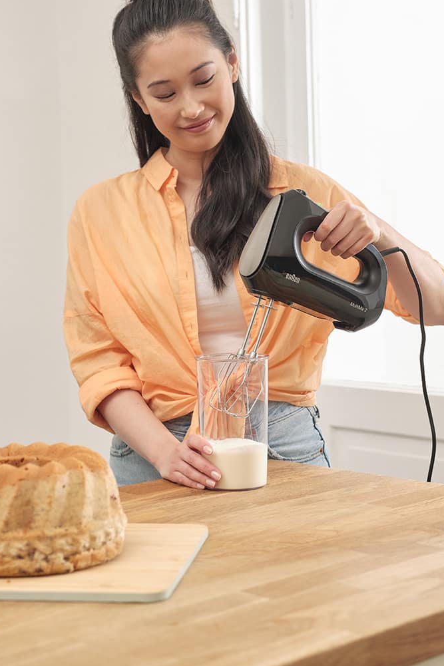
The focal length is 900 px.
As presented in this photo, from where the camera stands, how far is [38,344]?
2978mm

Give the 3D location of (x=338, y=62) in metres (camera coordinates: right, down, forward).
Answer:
(0.30, -0.71, 2.37)

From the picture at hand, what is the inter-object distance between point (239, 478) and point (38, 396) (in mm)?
1889

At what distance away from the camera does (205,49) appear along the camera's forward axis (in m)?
1.48

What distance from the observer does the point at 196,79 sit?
1.48m

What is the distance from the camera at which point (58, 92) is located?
9.85 ft

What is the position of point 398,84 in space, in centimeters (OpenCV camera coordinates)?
(43, -61, 223)

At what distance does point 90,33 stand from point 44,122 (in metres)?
0.32

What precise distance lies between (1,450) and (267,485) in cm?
41

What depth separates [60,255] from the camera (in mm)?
3023

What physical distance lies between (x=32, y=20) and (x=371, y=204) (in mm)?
1366

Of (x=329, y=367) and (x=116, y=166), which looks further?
(x=116, y=166)

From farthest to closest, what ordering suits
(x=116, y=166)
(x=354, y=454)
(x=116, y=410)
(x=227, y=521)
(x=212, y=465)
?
(x=116, y=166)
(x=354, y=454)
(x=116, y=410)
(x=212, y=465)
(x=227, y=521)

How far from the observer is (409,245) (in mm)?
1486

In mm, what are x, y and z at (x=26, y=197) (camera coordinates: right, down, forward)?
(-634, -438, 2926)

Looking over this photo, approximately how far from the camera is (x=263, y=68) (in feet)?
7.98

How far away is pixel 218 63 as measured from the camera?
150cm

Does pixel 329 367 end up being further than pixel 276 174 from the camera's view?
Yes

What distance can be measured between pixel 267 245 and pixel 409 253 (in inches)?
15.1

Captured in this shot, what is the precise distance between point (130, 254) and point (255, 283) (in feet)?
1.42

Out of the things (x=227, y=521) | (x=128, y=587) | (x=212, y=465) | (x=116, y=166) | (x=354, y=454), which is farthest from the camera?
(x=116, y=166)

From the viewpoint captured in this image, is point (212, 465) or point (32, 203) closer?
point (212, 465)

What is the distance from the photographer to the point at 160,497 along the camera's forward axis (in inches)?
46.8
